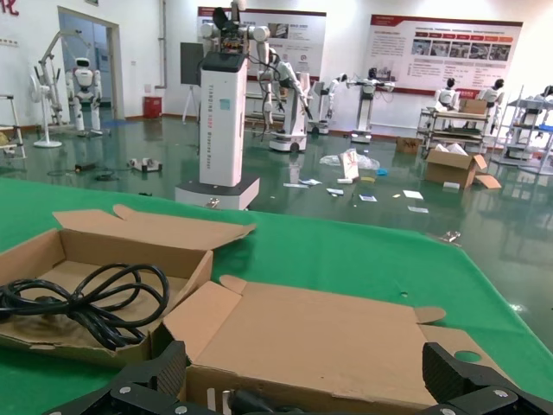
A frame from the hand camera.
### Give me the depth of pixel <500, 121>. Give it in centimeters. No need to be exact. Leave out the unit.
599

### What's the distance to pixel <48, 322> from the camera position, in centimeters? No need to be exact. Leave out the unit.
39

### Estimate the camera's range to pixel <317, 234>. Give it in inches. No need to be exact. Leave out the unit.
28

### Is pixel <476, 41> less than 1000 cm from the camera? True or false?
True.

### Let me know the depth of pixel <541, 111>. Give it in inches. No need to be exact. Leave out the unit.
207

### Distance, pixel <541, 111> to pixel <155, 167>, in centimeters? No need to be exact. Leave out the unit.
583

